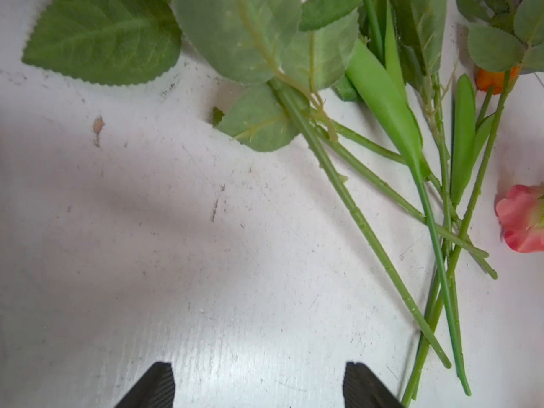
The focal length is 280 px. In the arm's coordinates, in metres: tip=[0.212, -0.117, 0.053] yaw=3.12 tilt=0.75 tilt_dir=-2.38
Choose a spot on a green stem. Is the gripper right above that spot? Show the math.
Green stem: pixel (287, 99)
Where the gripper would land: (204, 337)
Offset right in the picture ≈ 0.022 m
Offset up in the picture ≈ 0.098 m
Picture right, in the arm's axes = (cos(yaw), sin(yaw)) = (cos(3.12), sin(3.12)) = (-1.000, 0.022)
Picture up, in the arm's axes = (-sin(yaw), cos(yaw)) = (-0.022, -1.000)
Move = offset right × picture right + offset up × picture up = 0.022 × (-1.000, 0.022) + 0.098 × (-0.022, -1.000) = (-0.024, -0.098) m
Target = tip + move = (0.212, -0.117) + (-0.024, -0.098) = (0.188, -0.215) m
Length of the move = √((-0.024)² + (-0.098)²) = 0.101 m
Lined up (within 0.02 m)? 0.101 ≥ 0.02, so no
